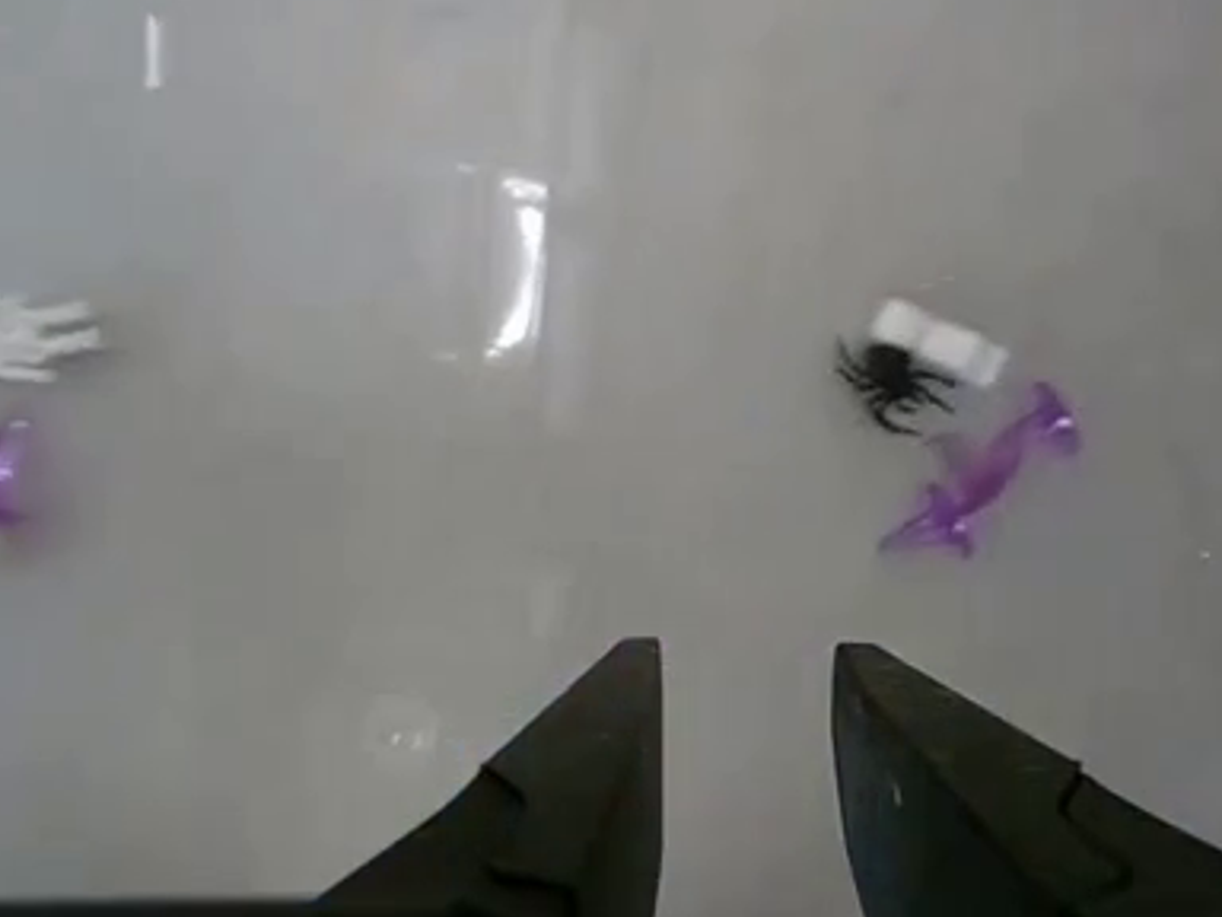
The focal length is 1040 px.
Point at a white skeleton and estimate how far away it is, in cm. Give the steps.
Location: (23, 335)
Endpoints: (1, 297), (1, 377)
Size in pixels = 377 - 297 = 80 px
True size ≈ 1.7 cm
Depth = focal length × true size / size in pixels = 1040 × 1.7 / 80 = 22.1 cm
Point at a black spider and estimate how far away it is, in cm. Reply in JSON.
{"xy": [886, 374], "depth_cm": 27.1}
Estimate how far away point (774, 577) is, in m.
0.272
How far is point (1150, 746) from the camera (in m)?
0.313
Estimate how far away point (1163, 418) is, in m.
0.301
